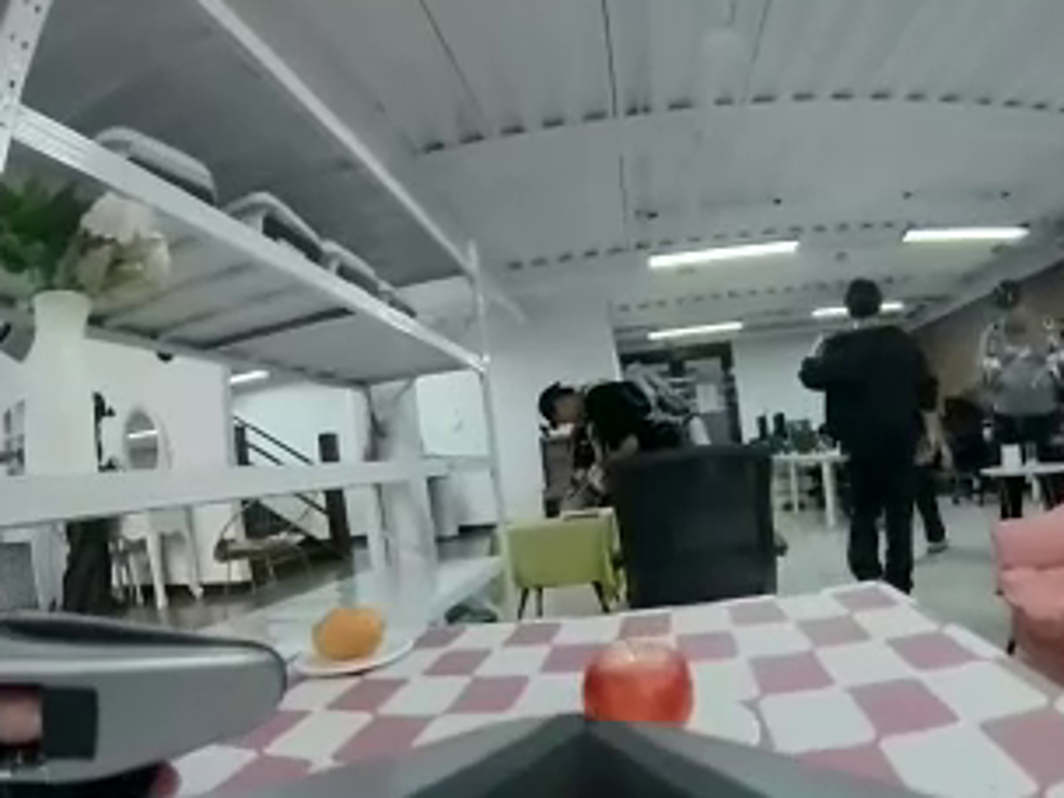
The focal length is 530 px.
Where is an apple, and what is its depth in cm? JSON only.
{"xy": [638, 680], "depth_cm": 33.6}
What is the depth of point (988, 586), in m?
2.50
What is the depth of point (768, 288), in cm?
514.5
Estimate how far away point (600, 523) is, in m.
2.69
